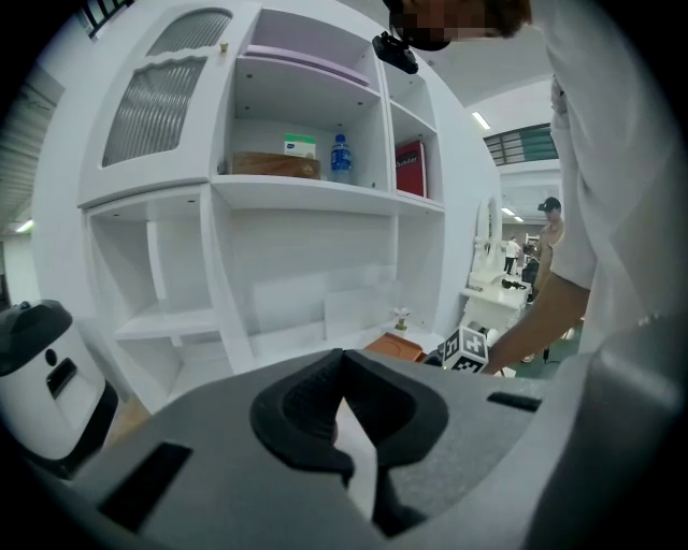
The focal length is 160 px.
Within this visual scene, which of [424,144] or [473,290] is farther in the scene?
[473,290]

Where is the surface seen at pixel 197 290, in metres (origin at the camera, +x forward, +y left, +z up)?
(0.423, 0.484, -0.060)

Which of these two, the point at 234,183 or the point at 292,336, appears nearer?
the point at 234,183

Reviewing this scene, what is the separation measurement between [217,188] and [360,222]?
547mm

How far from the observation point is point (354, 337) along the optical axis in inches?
25.97

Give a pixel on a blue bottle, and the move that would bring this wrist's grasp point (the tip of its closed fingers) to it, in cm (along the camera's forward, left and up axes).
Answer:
(341, 156), offset (33.5, 1.7, 42.0)

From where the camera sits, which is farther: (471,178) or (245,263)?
(471,178)

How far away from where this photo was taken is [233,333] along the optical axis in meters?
0.306

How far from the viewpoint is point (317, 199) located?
0.407 meters

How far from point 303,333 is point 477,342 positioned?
1.814 feet

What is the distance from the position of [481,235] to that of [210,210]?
1687 millimetres

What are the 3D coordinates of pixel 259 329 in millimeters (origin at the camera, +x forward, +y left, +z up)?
(570, 330, -223)

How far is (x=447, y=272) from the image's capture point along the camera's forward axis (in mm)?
994

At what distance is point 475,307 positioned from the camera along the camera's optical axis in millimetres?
1047

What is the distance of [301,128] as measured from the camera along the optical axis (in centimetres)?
45.8

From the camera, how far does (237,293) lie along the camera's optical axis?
1.331ft

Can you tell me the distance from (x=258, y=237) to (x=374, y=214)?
493mm

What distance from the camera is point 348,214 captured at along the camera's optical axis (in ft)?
2.137
